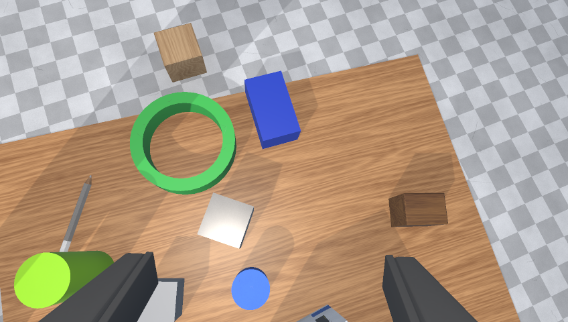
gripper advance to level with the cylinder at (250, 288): 15.2 centimeters
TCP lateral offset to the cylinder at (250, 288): 3.0 centimeters left
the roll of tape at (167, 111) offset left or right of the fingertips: 12.4 centimeters left
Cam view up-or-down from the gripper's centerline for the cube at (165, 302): down
